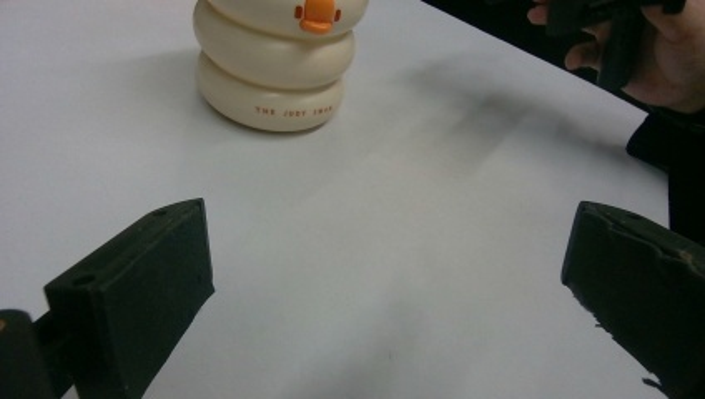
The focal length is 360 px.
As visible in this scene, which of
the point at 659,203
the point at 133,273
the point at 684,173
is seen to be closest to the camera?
the point at 133,273

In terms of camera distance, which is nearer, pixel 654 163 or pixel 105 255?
pixel 105 255

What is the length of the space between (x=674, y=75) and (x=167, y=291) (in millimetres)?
367

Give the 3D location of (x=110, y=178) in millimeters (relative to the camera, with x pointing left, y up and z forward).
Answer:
(124, 11, 184)

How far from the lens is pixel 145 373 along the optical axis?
64 mm

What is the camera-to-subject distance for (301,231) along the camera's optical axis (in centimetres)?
19.2

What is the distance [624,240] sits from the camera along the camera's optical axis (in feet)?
0.231

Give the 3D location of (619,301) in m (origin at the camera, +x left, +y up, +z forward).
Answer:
(-0.054, -0.021, 0.073)

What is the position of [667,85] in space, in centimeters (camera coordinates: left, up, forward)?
(-25.3, 9.2, 28.8)

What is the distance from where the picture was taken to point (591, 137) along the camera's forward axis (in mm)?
377

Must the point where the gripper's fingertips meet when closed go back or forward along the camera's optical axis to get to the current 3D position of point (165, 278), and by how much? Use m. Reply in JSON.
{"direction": "back", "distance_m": 0.044}

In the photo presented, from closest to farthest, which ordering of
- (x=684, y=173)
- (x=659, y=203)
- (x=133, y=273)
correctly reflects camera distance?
(x=133, y=273), (x=659, y=203), (x=684, y=173)

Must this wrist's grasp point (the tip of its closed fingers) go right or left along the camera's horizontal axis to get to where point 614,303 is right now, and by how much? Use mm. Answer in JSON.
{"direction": "right", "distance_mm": 45}

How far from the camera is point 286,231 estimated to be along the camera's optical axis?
18.9cm

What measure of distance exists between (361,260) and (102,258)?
0.138 m

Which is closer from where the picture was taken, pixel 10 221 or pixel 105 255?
pixel 105 255

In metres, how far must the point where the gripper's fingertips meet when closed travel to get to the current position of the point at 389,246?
0.090

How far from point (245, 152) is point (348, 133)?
0.258 ft

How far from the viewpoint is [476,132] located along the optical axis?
1.046ft

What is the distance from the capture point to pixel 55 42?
0.829 feet

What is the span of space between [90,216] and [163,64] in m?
0.151

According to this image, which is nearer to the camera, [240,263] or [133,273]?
[133,273]

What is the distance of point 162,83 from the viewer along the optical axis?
0.251 metres

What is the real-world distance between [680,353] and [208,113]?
0.821 feet

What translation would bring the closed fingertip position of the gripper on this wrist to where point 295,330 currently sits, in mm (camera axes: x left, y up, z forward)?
(34, -48, 41)

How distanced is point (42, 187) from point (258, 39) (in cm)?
12.9

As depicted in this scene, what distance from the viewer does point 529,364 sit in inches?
6.75
